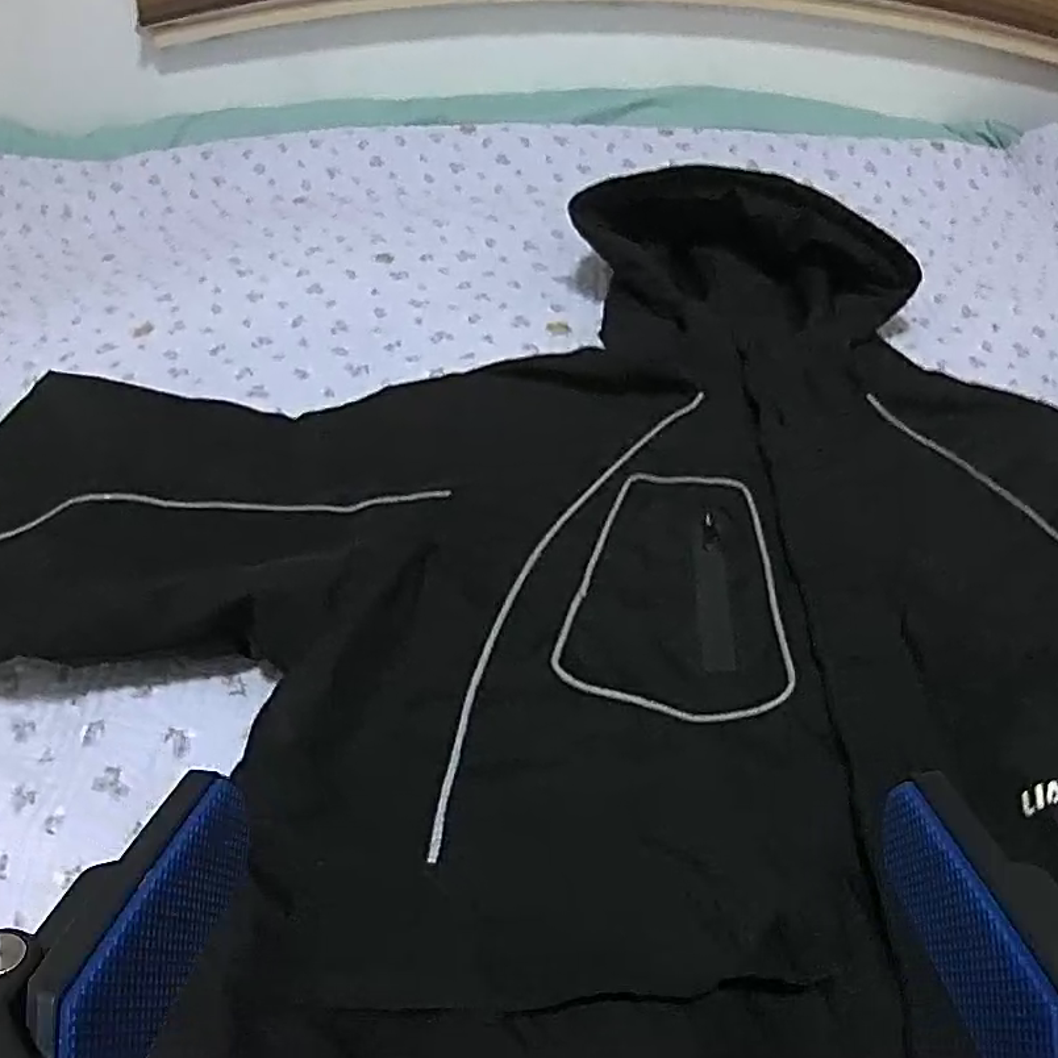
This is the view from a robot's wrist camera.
Q: narrower than 220 mm, the pocket at [671, 624]? Answer yes or no.
A: Yes
Q: Work out whether the pocket at [671, 624] or the large black garment at [570, 1033] is the more distant one.
A: pocket
